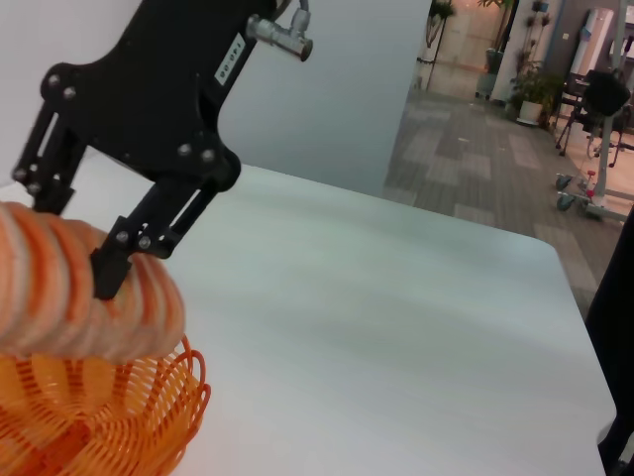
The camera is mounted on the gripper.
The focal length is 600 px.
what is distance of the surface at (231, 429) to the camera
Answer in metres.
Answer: around 0.379 m
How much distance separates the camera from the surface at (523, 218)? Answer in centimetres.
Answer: around 300.2 cm
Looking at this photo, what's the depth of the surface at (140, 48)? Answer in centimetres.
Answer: around 22.8 cm
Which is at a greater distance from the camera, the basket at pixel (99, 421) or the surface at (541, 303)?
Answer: the surface at (541, 303)
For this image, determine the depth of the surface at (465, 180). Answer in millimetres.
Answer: around 3417 mm
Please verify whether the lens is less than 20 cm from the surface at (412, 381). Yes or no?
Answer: no
